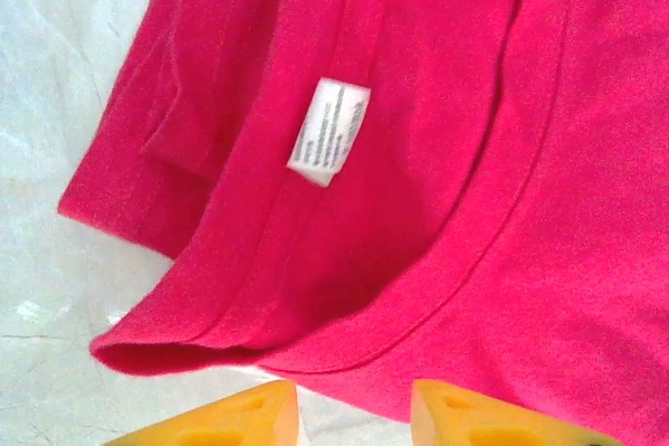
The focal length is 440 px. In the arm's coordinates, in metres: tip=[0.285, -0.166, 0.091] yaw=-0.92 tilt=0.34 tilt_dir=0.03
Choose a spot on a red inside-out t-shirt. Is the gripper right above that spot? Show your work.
Red inside-out t-shirt: pixel (536, 192)
Spot straight below the gripper: (324, 326)
Gap right in the image ≈ 0.067 m
Gap up in the image ≈ 0.040 m
Image right, in the arm's axes = (cos(yaw), sin(yaw)) = (cos(-0.92), sin(-0.92)) = (0.606, -0.796)
Image up, in the arm's axes = (-sin(yaw), cos(yaw)) = (0.796, 0.606)
Move = gap right · image right + gap up · image up = 0.067 · (0.606, -0.796) + 0.040 · (0.796, 0.606) = (0.072, -0.029) m
Target = tip + move = (0.285, -0.166) + (0.072, -0.029) = (0.357, -0.195) m
Distance to move = √(0.072² + (-0.029)²) = 0.078 m
Lined up (within 0.02 m)? 0.078 ≥ 0.02, so no
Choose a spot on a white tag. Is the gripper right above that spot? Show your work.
White tag: pixel (327, 131)
Spot straight below the gripper: (324, 326)
Gap right in the image ≈ 0.001 m
Gap up in the image ≈ 0.058 m
Image right, in the arm's axes = (cos(yaw), sin(yaw)) = (cos(-0.92), sin(-0.92)) = (0.606, -0.796)
Image up, in the arm's axes = (-sin(yaw), cos(yaw)) = (0.796, 0.606)
Move = gap right · image right + gap up · image up = 0.001 · (0.606, -0.796) + 0.058 · (0.796, 0.606) = (0.047, 0.034) m
Target = tip + move = (0.285, -0.166) + (0.047, 0.034) = (0.332, -0.132) m
Distance to move = √(0.047² + 0.034²) = 0.058 m
Lined up (within 0.02 m)? 0.058 ≥ 0.02, so no
